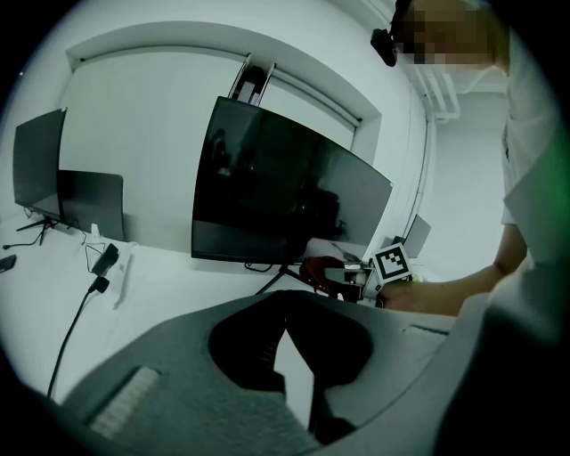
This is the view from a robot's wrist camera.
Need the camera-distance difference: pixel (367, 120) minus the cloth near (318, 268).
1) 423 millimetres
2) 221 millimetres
1
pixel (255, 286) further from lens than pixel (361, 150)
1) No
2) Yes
1
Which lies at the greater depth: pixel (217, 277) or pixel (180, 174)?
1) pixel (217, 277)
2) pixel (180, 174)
2
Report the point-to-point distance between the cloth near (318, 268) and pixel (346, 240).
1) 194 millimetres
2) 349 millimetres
1
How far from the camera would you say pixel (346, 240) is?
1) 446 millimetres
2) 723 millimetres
1
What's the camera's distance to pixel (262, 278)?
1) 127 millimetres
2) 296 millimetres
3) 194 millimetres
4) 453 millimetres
4
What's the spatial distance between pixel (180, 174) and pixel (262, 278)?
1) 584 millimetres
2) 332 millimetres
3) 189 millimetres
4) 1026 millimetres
1
